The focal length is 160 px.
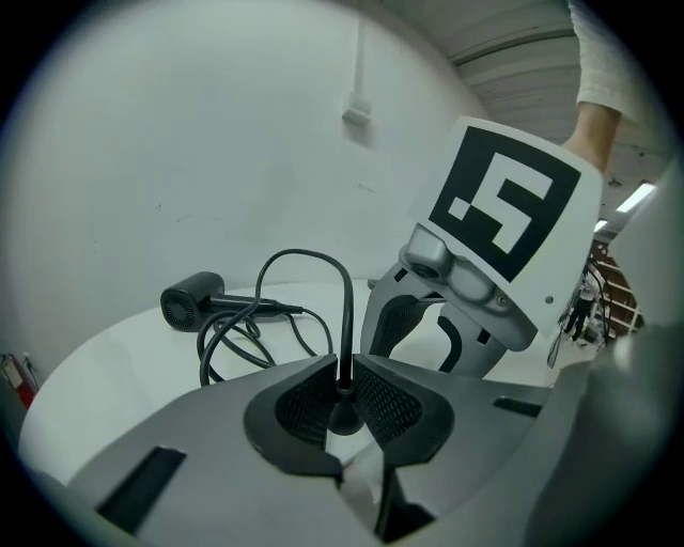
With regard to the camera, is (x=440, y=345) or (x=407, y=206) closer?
(x=440, y=345)

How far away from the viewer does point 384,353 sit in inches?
5.89

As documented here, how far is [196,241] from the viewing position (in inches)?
12.32

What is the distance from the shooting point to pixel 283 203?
1.291ft

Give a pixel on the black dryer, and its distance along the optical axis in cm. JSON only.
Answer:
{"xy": [190, 302], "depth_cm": 17.4}

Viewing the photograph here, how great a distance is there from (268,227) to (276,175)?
0.137 meters

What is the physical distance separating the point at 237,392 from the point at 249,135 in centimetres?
51.3

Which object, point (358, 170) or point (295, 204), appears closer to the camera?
point (295, 204)

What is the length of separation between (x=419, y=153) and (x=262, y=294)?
81.1 cm

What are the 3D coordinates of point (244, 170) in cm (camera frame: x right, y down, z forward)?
(-24.0, -26.0, 32.5)

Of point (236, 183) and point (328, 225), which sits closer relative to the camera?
point (236, 183)

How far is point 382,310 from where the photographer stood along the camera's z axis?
138 mm

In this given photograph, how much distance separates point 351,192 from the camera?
1.555 ft

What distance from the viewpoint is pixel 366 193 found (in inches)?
19.69

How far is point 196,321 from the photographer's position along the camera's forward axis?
0.591 ft

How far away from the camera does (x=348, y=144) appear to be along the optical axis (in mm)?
427

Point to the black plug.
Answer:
(342, 418)

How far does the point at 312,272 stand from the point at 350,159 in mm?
376

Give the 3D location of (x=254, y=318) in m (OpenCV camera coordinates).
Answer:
(-0.144, 0.074, 0.247)
